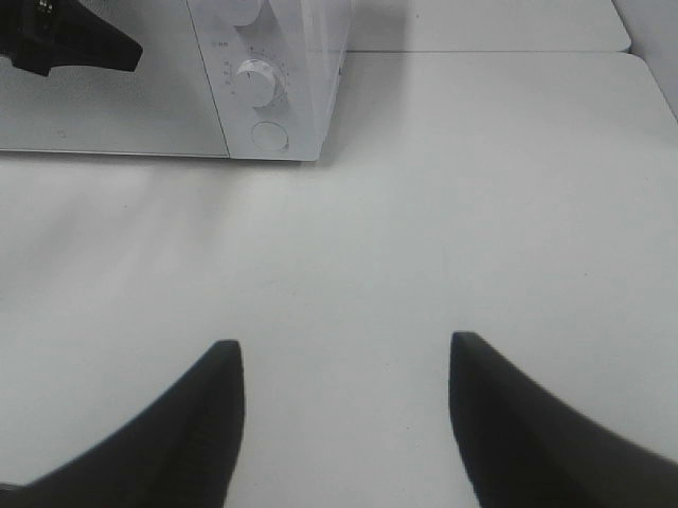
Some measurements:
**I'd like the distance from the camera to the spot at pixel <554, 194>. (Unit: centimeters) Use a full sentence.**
The camera sees the spot at pixel <554, 194> at a depth of 49.7 cm.

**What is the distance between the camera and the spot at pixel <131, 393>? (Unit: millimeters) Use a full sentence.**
From the viewpoint of this photo, the spot at pixel <131, 393> is 382 mm away.

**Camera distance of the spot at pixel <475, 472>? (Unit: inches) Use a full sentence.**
From the lens, the spot at pixel <475, 472> is about 4.1 in away.

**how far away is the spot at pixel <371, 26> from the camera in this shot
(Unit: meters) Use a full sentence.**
From the lens, the spot at pixel <371, 26> is about 0.724 m away.

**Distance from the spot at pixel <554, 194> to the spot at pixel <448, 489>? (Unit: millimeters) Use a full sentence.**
The estimated distance from the spot at pixel <554, 194> to the spot at pixel <448, 489> is 291 mm.

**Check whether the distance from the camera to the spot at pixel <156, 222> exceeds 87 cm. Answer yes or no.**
No

